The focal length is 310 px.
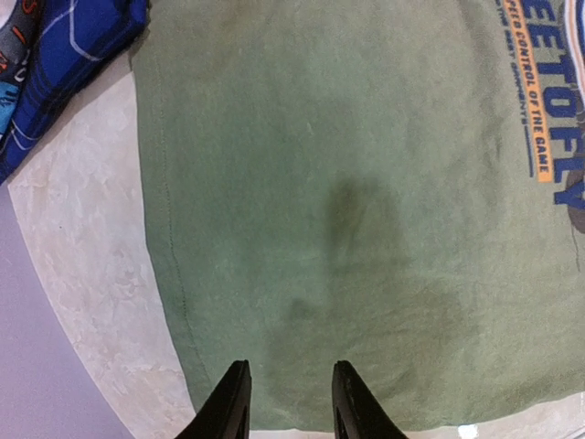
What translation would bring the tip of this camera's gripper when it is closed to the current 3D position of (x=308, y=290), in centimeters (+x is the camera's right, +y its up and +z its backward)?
(1.1, 0.7, -8.9)

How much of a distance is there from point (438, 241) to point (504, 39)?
0.127 m

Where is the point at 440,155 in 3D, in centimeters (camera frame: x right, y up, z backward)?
(8.1, 3.2, -15.2)

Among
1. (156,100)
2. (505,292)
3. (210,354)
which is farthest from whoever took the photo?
(210,354)

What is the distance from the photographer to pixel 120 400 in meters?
0.246

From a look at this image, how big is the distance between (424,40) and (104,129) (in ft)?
0.729

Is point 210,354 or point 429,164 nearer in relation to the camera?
point 429,164

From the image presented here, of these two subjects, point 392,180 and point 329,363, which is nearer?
point 392,180

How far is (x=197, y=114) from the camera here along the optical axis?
180mm

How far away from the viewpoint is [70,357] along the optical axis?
0.255m

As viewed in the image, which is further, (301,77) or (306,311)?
(306,311)

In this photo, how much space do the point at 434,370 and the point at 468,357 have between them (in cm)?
2.4

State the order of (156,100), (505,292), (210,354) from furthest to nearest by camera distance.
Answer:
(210,354) → (156,100) → (505,292)

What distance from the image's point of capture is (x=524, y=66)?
13.1 centimetres

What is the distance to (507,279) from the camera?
0.153 meters

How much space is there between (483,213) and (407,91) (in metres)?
0.079

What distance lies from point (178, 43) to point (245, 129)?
8.0 cm

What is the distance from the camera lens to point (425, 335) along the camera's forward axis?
0.554 ft

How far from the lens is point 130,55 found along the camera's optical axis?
185mm

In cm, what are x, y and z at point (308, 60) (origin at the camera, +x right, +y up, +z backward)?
(1.0, 8.6, -16.0)

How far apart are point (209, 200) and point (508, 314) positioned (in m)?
0.202

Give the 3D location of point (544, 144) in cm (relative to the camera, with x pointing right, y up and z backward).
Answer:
(14.8, 4.0, -13.6)

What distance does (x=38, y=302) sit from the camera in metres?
0.253

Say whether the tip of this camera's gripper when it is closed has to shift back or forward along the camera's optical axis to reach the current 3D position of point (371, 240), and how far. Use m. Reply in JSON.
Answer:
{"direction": "forward", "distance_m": 0.076}

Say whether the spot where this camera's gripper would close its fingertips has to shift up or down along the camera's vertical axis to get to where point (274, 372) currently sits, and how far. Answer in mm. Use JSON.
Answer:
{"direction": "down", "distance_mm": 57}

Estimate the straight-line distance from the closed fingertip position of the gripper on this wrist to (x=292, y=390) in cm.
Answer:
12.5

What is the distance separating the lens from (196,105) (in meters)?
0.179
